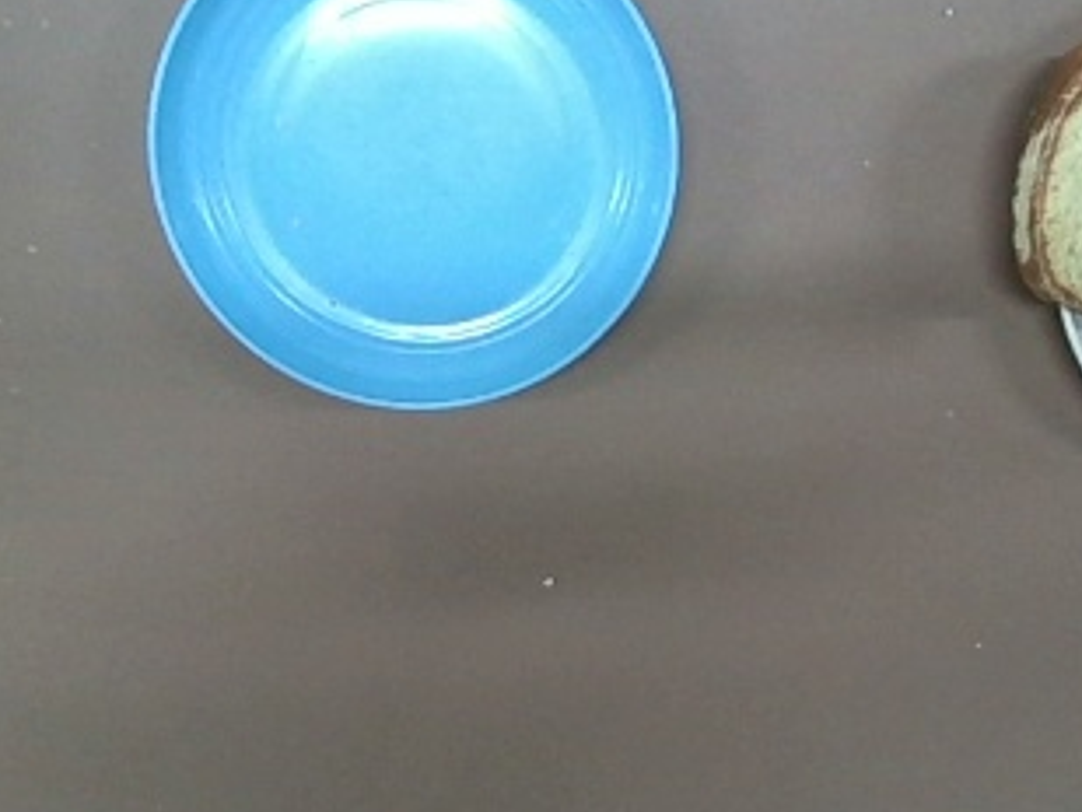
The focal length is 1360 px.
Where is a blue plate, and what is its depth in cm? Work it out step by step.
Position in the image: (414, 131)
Opposite edges: (152, 145), (677, 145)
Span in the image = 677 - 152 = 525 px
Physical span ≈ 19.9 cm
Distance from the camera = focal length × physical span / span in the image = 1360 × 19.9 / 525 = 51.6 cm
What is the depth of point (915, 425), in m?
0.57
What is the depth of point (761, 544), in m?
0.58
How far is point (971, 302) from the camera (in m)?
0.56
